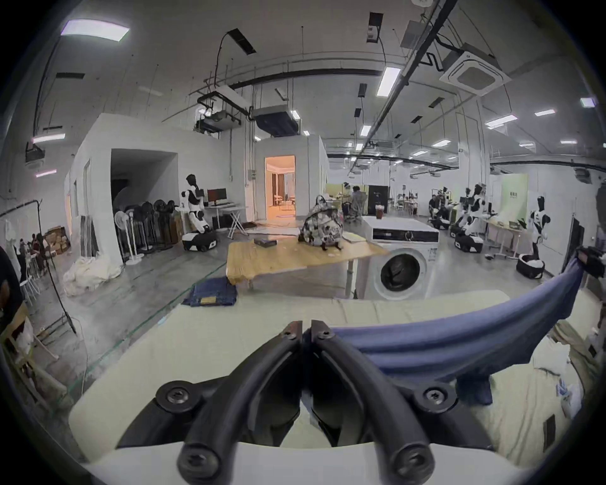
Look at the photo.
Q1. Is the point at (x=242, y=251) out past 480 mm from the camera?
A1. Yes

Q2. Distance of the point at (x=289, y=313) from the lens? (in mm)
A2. 767 mm

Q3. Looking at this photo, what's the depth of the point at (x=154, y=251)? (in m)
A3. 3.262 m

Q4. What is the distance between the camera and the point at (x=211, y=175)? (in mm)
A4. 4915 mm

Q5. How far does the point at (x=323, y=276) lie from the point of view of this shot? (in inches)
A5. 97.5 in

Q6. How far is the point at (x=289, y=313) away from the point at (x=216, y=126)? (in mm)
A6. 6063 mm

